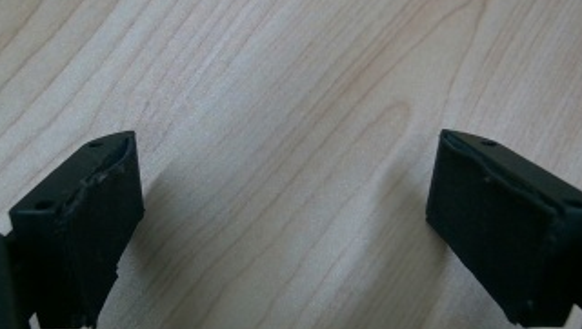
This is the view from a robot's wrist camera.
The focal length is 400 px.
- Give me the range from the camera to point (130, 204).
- It's roughly 83 mm from the lens.
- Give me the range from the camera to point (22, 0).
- It's roughly 117 mm from the lens.
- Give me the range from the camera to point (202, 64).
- It's roughly 115 mm from the lens.
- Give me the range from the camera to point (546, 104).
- It's roughly 119 mm from the lens.
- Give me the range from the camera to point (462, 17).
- It's roughly 127 mm from the lens.
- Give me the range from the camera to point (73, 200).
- It's roughly 63 mm from the lens.
